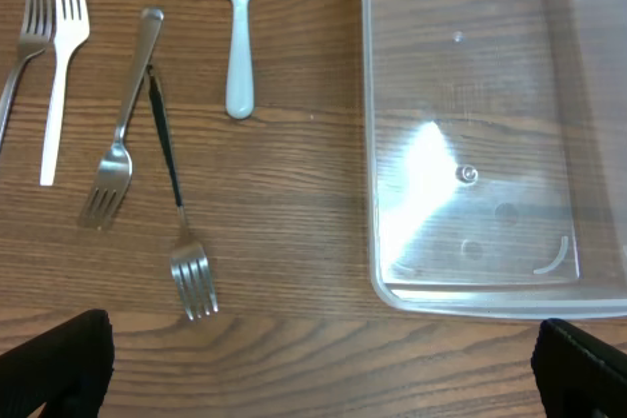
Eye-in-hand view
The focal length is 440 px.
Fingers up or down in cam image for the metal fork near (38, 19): Up
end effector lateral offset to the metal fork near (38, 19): 23.7 cm to the left
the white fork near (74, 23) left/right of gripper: Left
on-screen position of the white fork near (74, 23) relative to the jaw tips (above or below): Above
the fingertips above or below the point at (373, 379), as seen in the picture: Above
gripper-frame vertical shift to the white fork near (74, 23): 3.2 cm up
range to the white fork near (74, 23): 35.4 cm
